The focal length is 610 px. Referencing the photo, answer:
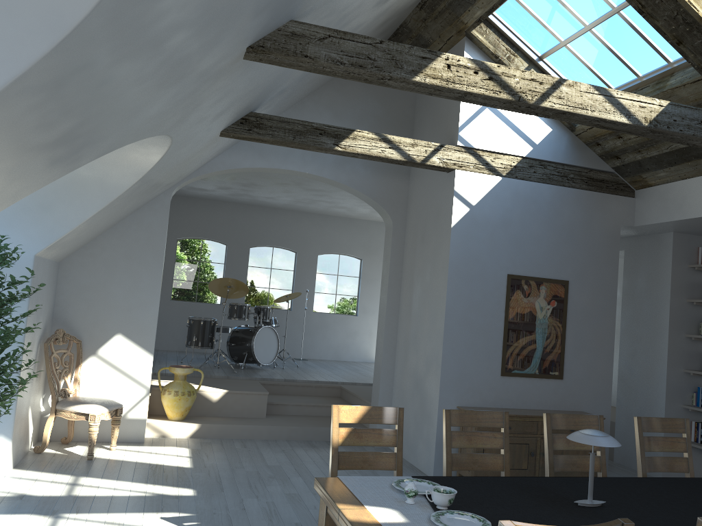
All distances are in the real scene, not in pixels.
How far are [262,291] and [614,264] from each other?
7172 mm

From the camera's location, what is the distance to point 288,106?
6.83m

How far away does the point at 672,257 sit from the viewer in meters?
6.89

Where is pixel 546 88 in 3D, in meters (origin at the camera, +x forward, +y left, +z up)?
(4.22, -1.35, 1.22)

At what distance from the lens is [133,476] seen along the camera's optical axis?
5.22 metres

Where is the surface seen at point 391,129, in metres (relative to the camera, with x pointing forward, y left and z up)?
(7.36, -0.49, 1.62)

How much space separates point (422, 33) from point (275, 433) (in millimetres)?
4812

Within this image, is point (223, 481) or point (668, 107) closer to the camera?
point (668, 107)

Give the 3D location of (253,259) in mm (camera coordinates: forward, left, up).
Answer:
(12074, 1927, 75)

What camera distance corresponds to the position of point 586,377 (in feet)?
21.3

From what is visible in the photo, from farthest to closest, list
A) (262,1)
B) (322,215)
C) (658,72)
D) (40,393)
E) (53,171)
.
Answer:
(322,215) > (40,393) > (658,72) > (53,171) > (262,1)

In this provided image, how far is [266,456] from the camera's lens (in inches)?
247

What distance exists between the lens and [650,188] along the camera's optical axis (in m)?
6.60

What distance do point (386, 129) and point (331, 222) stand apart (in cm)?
523

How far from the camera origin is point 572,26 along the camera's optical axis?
18.8ft

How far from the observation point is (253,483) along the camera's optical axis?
17.5ft

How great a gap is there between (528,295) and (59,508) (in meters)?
4.64

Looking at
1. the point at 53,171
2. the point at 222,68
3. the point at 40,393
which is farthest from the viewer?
the point at 40,393

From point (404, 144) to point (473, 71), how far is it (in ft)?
6.56

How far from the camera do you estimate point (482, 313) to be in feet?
20.3

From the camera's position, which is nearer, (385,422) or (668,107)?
(385,422)

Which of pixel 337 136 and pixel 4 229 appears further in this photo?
pixel 337 136

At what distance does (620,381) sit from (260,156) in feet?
16.8
